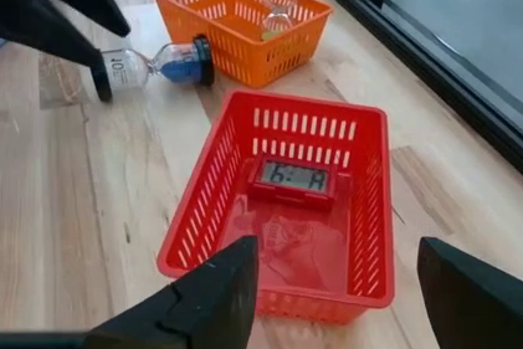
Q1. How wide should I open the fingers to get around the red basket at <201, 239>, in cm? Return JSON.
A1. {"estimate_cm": 11.4}

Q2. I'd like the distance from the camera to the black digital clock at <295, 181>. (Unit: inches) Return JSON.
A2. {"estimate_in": 11.5}

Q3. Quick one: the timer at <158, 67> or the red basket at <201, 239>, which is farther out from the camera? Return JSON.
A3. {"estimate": "timer"}

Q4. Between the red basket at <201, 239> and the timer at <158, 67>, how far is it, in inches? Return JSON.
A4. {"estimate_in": 8.3}

